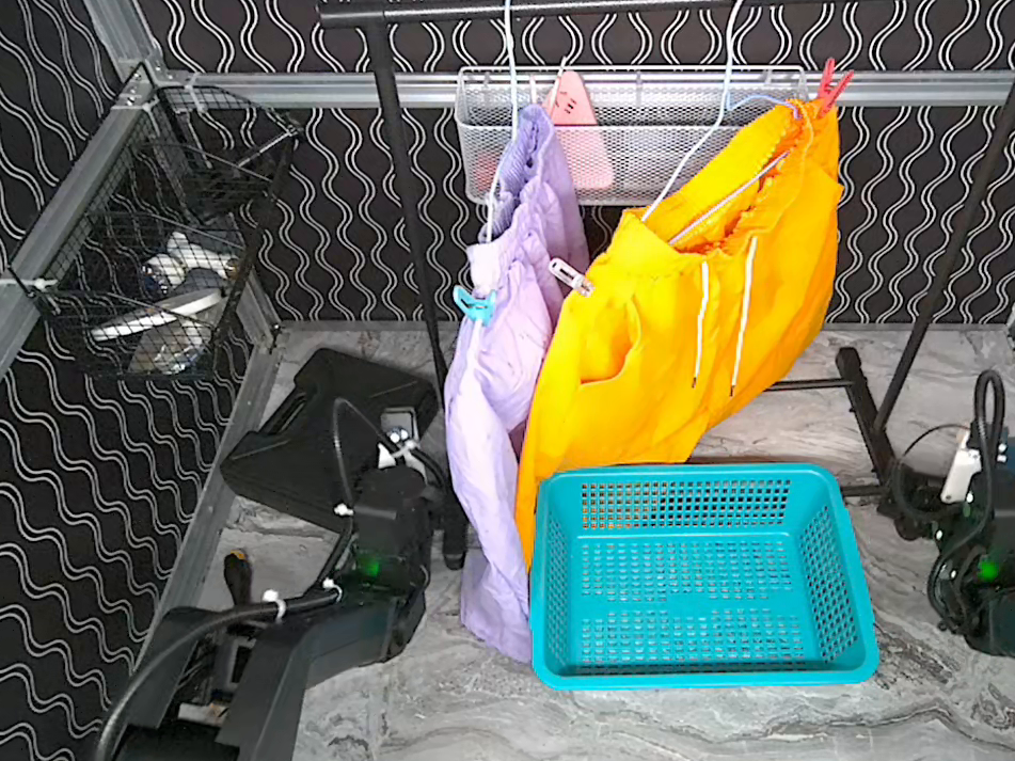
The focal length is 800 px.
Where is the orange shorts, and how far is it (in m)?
(694, 313), 0.801 m
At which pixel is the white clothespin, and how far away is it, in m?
(556, 266), 0.629 m
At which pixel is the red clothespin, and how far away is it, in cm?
(830, 92), 79.1 cm
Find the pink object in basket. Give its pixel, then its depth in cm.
(581, 142), 87.9 cm
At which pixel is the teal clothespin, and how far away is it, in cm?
(473, 306), 57.5 cm
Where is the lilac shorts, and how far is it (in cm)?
(489, 362), 62.7 cm
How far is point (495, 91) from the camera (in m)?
0.927
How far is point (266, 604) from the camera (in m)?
0.535
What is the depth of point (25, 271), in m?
0.728
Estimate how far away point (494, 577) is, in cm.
75.9
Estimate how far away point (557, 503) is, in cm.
93.2
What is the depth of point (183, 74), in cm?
94.0
